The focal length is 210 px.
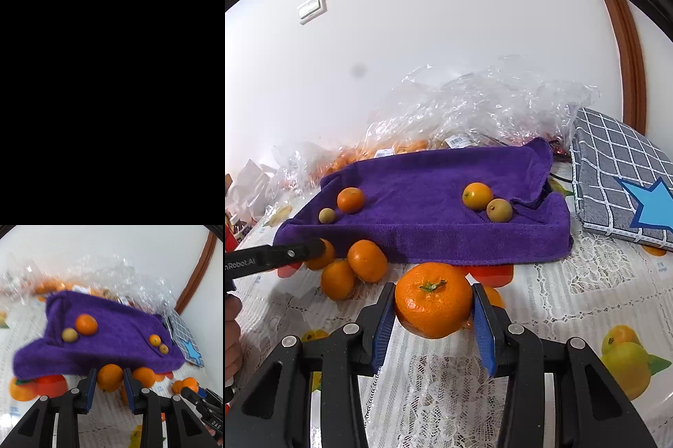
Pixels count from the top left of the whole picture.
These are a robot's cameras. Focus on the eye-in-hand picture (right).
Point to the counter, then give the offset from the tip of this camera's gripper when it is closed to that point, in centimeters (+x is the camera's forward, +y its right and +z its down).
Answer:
(584,303), offset (0.9, 11.8, 1.9)

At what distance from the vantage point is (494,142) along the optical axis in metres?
0.351

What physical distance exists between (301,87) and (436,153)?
0.491 meters

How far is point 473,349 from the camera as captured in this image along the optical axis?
126mm

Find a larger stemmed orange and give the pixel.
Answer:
(434, 300)

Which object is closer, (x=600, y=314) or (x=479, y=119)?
(x=600, y=314)

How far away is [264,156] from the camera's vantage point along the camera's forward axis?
0.530 metres

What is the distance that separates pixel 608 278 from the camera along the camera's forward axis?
14.6 cm

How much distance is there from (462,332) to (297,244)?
15.6 centimetres

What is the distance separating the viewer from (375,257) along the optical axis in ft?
0.560

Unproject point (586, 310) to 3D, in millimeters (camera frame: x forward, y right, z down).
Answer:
(131, 109, 65)

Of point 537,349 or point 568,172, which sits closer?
point 537,349

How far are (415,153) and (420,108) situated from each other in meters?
0.147

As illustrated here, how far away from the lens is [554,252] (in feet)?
0.544

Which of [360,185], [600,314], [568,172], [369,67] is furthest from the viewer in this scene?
[369,67]

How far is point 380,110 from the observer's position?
42.1cm

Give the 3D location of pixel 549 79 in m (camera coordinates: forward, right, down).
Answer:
(0.262, 0.170, -0.239)

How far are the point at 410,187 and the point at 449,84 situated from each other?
28.0 centimetres

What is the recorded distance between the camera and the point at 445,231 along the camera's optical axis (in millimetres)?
177
